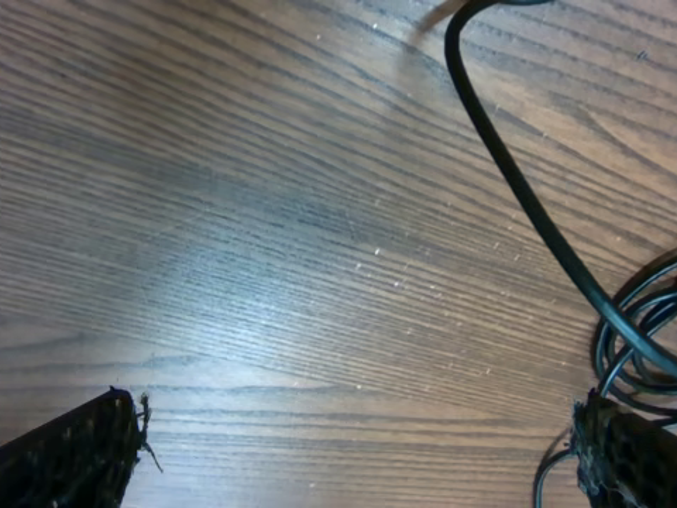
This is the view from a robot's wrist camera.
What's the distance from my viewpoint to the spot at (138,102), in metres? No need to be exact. Around 0.16 m.
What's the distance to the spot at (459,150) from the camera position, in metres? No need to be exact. Roughly 0.18 m.
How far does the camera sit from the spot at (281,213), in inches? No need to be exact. The depth is 7 in.
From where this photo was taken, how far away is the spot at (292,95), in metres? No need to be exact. Maybe 0.16 m.
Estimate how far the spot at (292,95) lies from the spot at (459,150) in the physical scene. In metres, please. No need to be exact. Around 0.07 m.
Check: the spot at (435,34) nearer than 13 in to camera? yep
